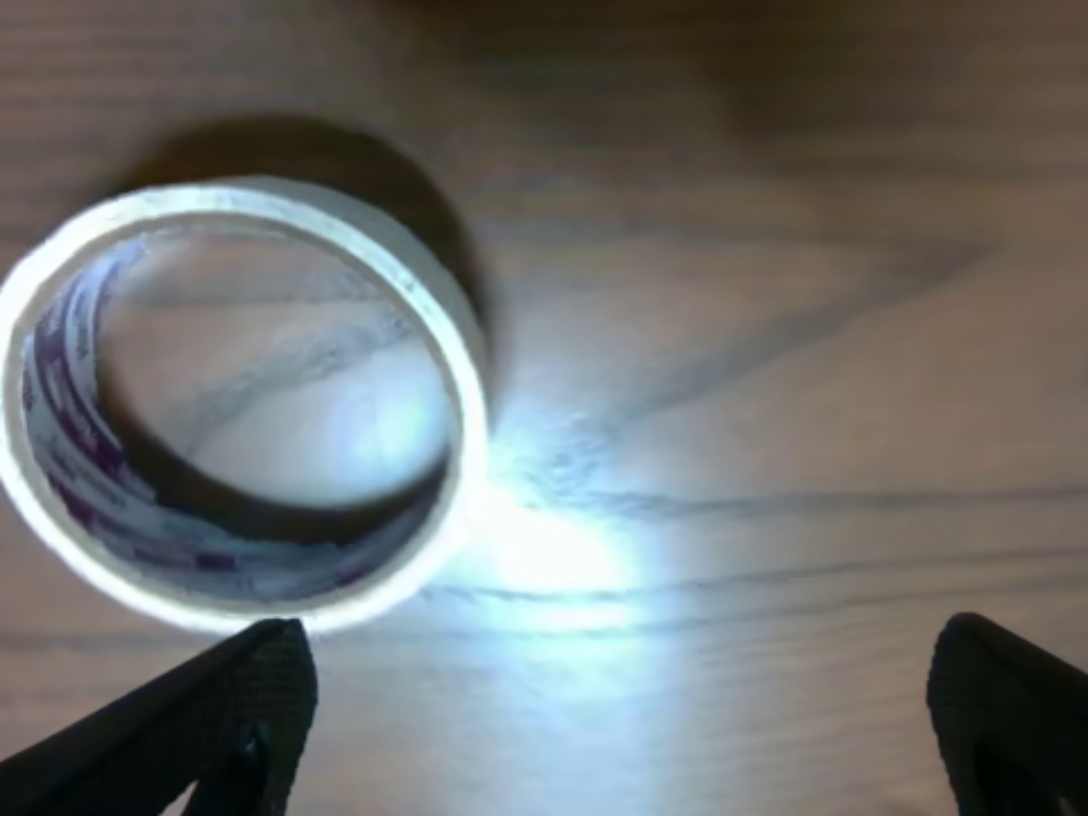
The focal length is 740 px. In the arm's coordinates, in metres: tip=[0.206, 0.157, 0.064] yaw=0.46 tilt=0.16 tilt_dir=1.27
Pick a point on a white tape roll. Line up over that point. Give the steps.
White tape roll: pixel (173, 545)
Spot straight below the gripper: (583, 448)
Gap right in the picture ~ -0.090 m
Gap up in the picture ~ -0.018 m
Picture right, in the arm's axes = (cos(yaw), sin(yaw)) = (cos(0.46), sin(0.46)) = (0.896, 0.444)
Picture up, in the arm's axes = (-sin(yaw), cos(yaw)) = (-0.444, 0.896)
Move = gap right * picture right + gap up * picture up = -0.090 * (0.896, 0.444) + (-0.018) * (-0.444, 0.896) = (-0.073, -0.056) m
Goal = tip + move = (0.206, 0.157) + (-0.073, -0.056) = (0.133, 0.101) m
Length of the move = sqrt((-0.073)**2 + (-0.056)**2) = 0.092 m
Lined up to begin with (within 0.02 m)? 0.092 >= 0.02, so no
